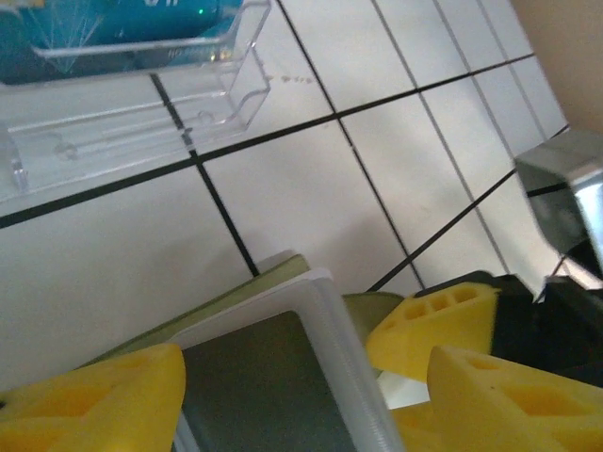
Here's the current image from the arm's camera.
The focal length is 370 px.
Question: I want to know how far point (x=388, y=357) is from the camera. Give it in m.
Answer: 0.173 m

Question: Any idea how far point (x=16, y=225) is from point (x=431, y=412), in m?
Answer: 0.157 m

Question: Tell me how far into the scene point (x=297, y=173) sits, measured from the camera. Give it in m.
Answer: 0.200 m

